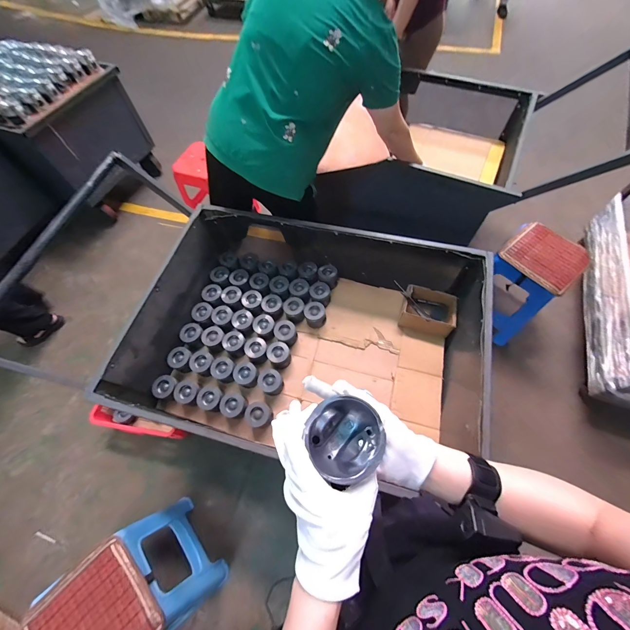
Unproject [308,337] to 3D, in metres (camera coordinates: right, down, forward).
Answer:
(-0.027, 0.091, 1.180)

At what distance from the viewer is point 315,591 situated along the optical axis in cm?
26.3

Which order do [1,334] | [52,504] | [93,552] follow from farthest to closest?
[1,334] > [52,504] > [93,552]

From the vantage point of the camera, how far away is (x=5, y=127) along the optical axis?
1.402 m

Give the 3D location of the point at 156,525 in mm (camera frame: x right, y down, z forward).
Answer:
(-554, 734, 1003)

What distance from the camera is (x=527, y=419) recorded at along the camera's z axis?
1288 millimetres

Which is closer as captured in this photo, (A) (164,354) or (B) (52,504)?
(A) (164,354)

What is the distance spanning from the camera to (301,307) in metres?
1.182

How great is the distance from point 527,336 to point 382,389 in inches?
33.20

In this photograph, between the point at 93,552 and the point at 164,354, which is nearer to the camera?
the point at 93,552

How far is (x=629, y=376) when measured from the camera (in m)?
1.033

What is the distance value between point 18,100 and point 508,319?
2.578 m

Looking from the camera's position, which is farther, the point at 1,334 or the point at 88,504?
the point at 1,334

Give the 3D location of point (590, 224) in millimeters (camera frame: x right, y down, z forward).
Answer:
(1412, -466, 1476)

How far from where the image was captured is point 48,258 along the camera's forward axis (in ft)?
5.947

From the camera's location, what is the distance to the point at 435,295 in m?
1.164

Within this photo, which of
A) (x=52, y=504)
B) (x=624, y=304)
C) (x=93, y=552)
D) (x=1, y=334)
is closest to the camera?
(x=93, y=552)

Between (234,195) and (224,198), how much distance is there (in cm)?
4.6

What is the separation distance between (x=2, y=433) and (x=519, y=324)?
2.555 metres

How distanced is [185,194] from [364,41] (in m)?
1.310

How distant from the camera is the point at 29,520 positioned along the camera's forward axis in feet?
4.159

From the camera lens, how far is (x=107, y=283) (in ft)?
5.734
